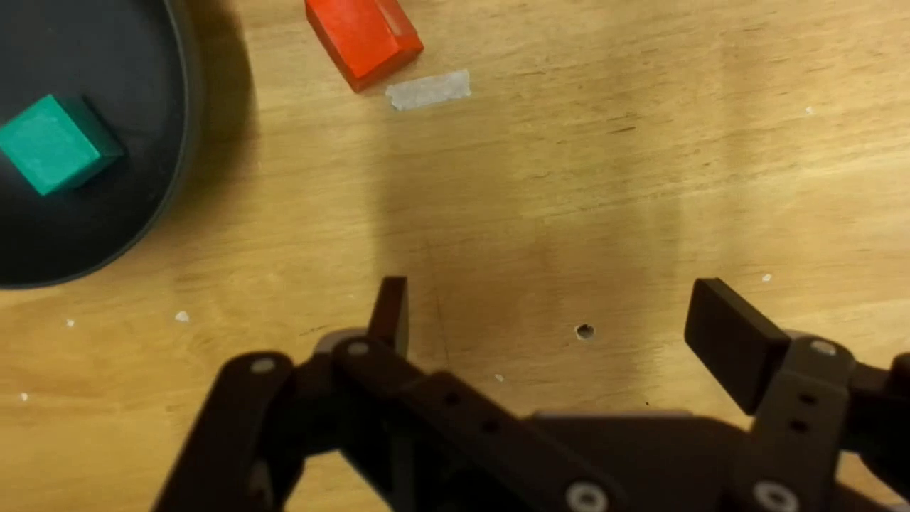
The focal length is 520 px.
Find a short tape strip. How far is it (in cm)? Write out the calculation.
Pixel: (429, 90)
Edge pixels: (389, 99), (470, 82)
Apparent size = √((470 - 389)² + (99 - 82)²) = 83 px
Physical size ≈ 4.3 cm
Depth = focal length · physical size / apparent size = 520 · 4.3 / 83 = 26.9 cm
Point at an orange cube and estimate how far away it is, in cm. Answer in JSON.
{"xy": [365, 36], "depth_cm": 23.5}
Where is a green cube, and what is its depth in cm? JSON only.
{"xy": [54, 146], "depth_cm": 24.7}
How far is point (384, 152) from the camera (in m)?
0.277
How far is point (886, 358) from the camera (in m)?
0.303
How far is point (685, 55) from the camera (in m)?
0.266
